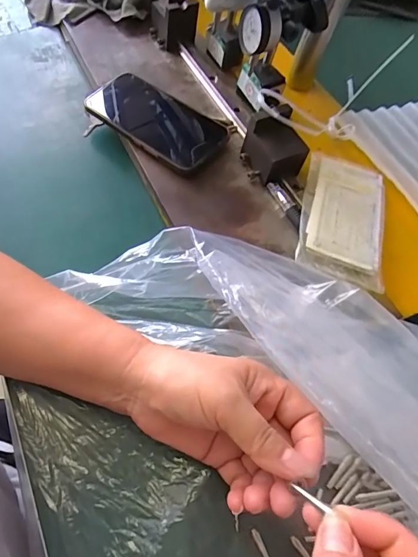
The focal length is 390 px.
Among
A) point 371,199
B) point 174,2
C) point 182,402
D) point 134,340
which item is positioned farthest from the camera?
point 174,2

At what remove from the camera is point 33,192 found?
403mm

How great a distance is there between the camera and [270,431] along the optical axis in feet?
0.793

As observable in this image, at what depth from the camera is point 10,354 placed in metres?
0.269

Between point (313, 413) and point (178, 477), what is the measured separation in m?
0.110

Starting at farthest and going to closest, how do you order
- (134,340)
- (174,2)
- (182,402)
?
1. (174,2)
2. (134,340)
3. (182,402)

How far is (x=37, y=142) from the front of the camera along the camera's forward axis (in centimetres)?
43.3

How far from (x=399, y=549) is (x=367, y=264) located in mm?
215

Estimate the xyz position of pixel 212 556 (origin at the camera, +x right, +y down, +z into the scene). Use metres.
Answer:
(-0.002, 0.190, 0.271)

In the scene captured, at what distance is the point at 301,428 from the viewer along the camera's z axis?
10.23 inches

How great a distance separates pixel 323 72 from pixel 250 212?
1.082ft

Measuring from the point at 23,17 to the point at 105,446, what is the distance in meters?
0.637

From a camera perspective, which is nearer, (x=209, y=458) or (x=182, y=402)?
(x=182, y=402)

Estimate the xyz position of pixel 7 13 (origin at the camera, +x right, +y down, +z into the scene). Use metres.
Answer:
(-0.315, -0.410, 0.556)

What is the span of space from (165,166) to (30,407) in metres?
0.268

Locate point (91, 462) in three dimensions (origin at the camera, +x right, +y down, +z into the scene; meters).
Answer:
(-0.092, 0.140, 0.283)

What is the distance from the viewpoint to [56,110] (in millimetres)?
461

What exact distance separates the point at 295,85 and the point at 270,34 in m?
0.140

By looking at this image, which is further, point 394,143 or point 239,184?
point 394,143

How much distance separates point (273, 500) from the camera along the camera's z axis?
0.235m

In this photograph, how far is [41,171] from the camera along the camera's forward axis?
41.8 cm

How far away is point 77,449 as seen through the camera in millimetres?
285

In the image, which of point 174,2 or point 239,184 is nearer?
point 239,184
